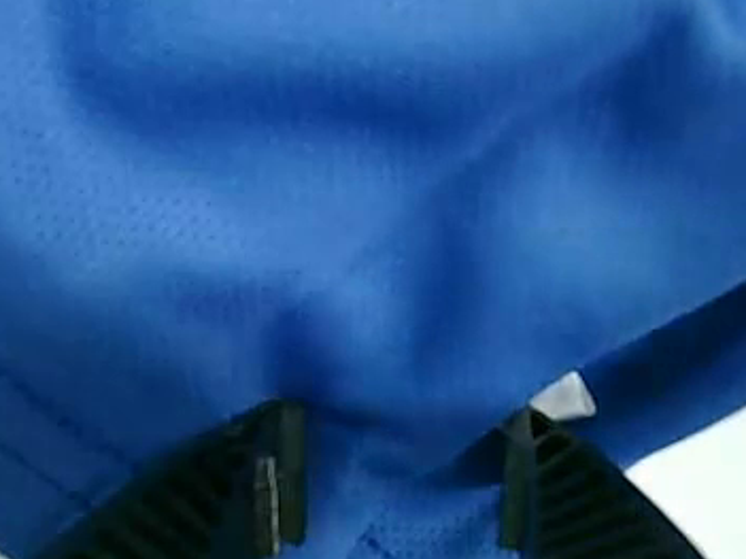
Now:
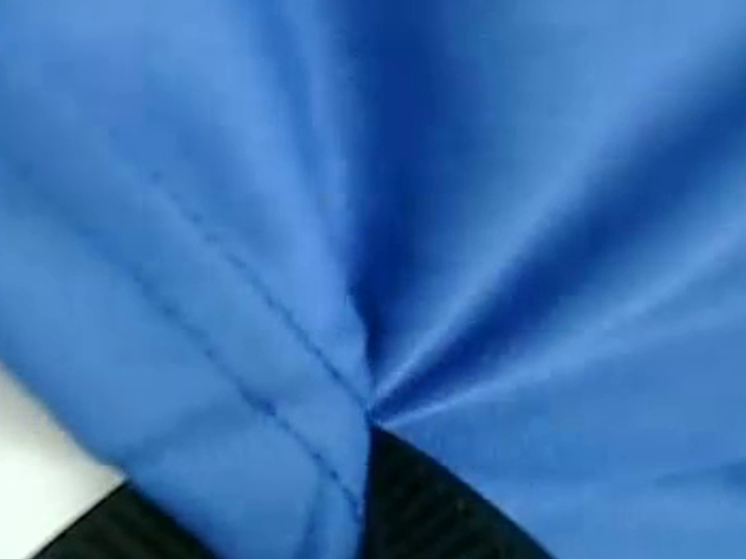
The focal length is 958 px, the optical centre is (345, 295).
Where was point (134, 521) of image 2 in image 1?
on the gripper
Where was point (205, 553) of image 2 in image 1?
on the gripper
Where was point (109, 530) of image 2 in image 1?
on the gripper
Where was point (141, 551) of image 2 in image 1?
on the gripper
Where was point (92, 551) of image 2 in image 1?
on the gripper
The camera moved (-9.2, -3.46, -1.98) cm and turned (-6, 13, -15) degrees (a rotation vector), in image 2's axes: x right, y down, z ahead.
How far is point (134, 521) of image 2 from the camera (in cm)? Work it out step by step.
Same point in image 1: it moves with the camera, so can't triangulate
Estimated depth ≈ 10.4 cm
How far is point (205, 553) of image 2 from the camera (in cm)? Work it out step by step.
Same point in image 1: it moves with the camera, so can't triangulate
Estimated depth ≈ 10.3 cm
